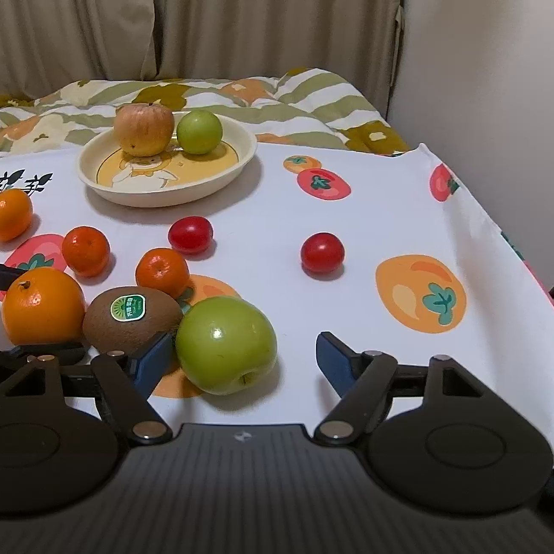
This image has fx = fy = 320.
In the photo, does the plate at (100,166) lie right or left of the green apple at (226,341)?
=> left
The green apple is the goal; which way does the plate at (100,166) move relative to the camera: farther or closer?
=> closer
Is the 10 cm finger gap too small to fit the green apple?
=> no
